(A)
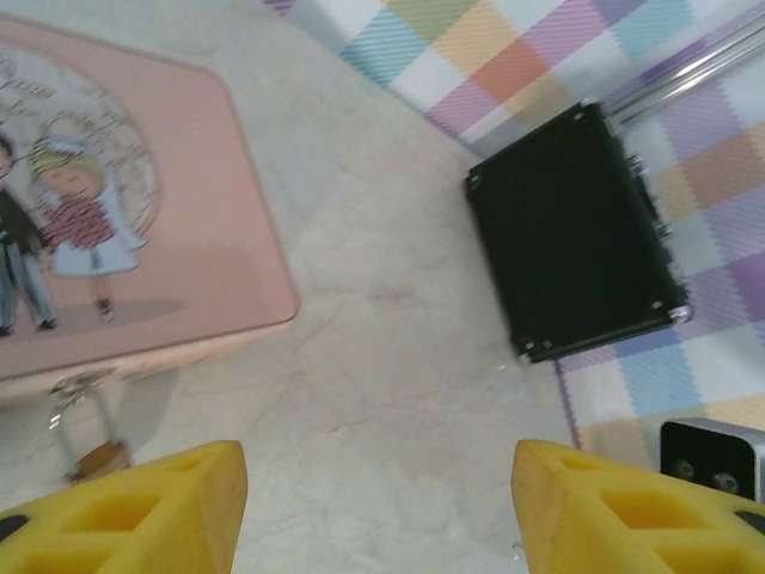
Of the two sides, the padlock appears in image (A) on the left.
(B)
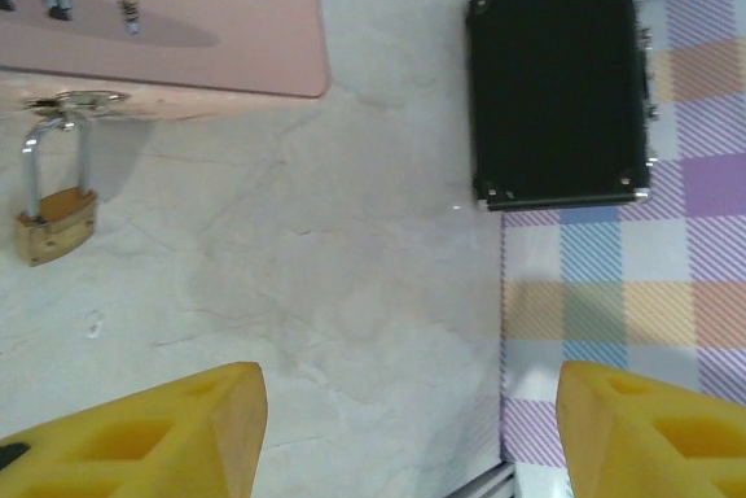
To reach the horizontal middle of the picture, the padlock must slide right.
